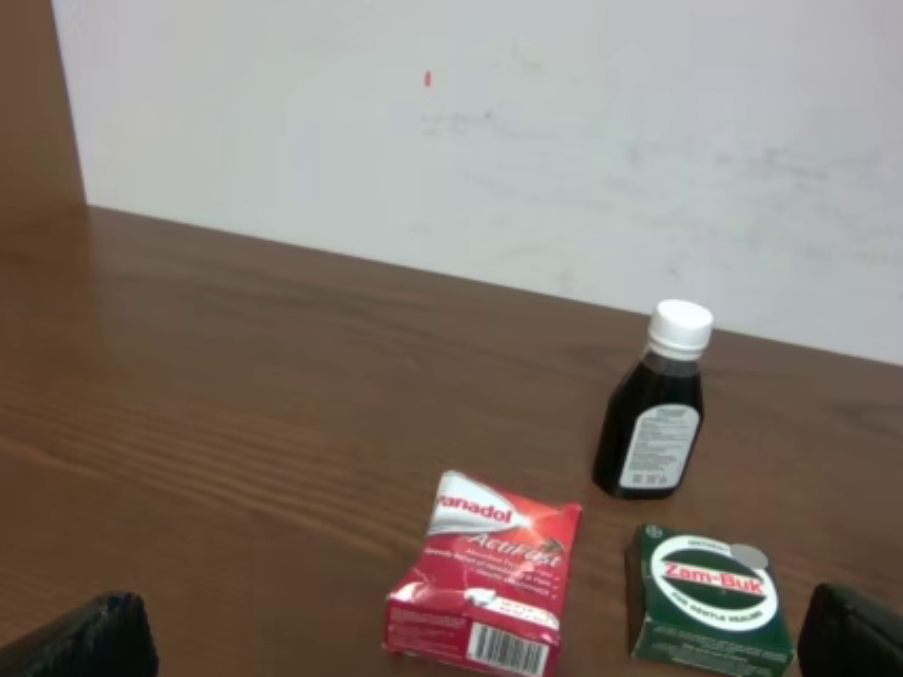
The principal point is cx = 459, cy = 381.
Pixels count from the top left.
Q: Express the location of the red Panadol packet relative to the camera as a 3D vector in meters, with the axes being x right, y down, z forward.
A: (0.006, 0.085, 0.267)
